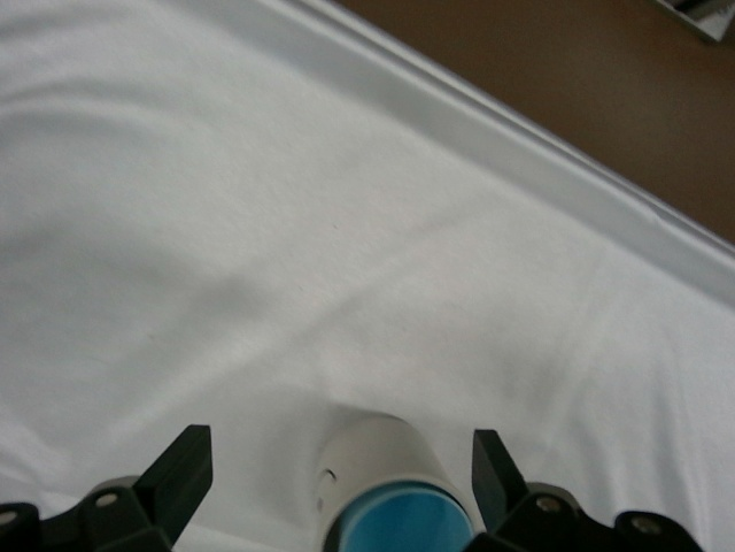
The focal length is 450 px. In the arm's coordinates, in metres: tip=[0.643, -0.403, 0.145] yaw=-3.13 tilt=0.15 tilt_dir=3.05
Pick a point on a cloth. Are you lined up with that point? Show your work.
Cloth: pixel (273, 232)
Where the gripper would land: (324, 349)
Error right in the image ≈ -0.031 m
Error up in the image ≈ 0.081 m
Image right, in the arm's axes = (cos(yaw), sin(yaw)) = (cos(-3.13), sin(-3.13)) = (-1.000, -0.012)
Image up, in the arm's axes = (-sin(yaw), cos(yaw)) = (0.012, -1.000)
Move = error right × image right + error up × image up = -0.031 × (-1.000, -0.012) + 0.081 × (0.012, -1.000) = (0.032, -0.081) m
New position = tip + move = (0.643, -0.403) + (0.032, -0.081) = (0.675, -0.484) m
Distance to move = √(0.032² + (-0.081)²) = 0.087 m
Lined up (within 0.02 m)? 0.087 ≥ 0.02, so no
